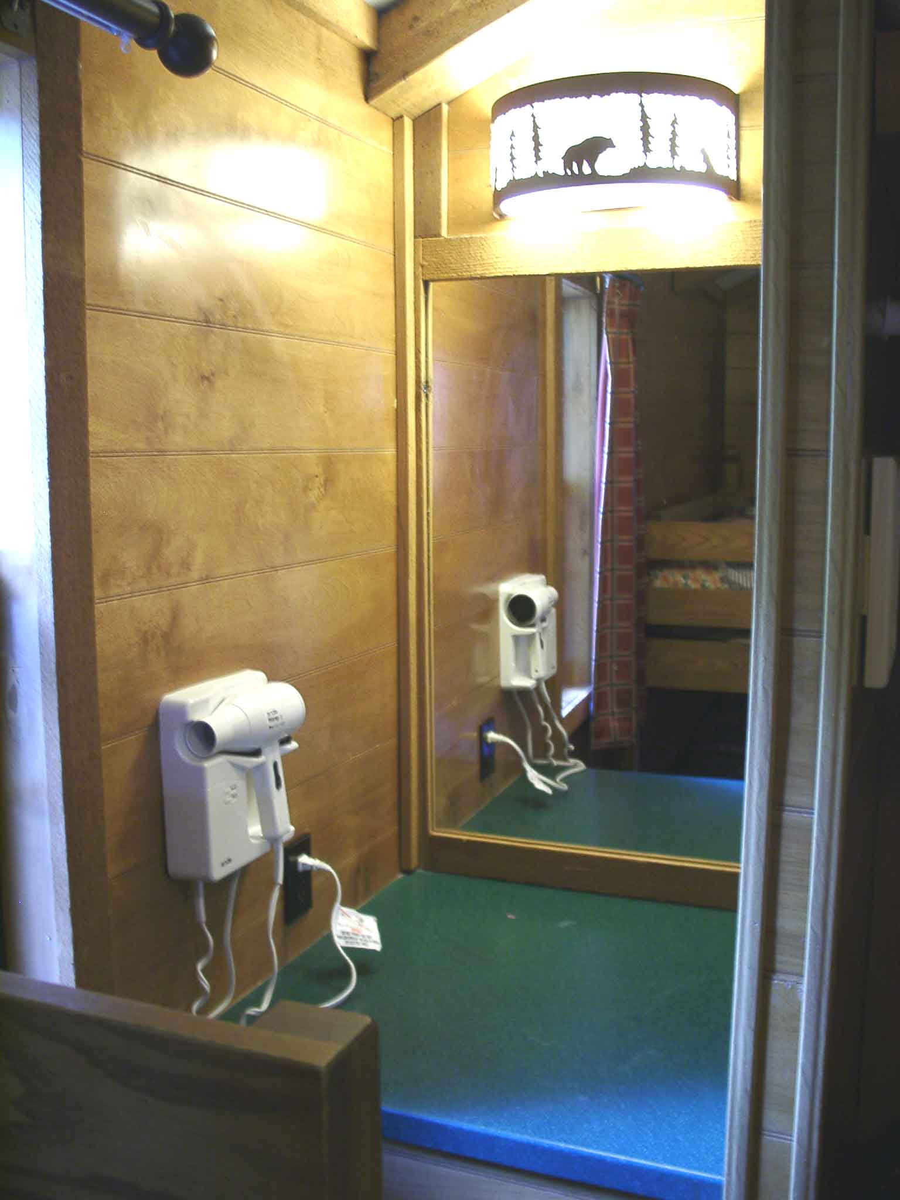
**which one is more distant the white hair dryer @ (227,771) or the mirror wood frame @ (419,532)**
The mirror wood frame.

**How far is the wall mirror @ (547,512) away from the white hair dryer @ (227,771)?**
2.2 feet.

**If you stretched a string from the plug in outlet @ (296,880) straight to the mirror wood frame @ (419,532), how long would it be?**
1.6 feet.

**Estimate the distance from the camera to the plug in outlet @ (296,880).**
7.0 feet.

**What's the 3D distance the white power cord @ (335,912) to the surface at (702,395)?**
2.5 feet.

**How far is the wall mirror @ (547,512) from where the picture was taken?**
7.8 feet.

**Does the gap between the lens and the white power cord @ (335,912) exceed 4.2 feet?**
Yes.

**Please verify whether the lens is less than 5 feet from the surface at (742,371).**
No.

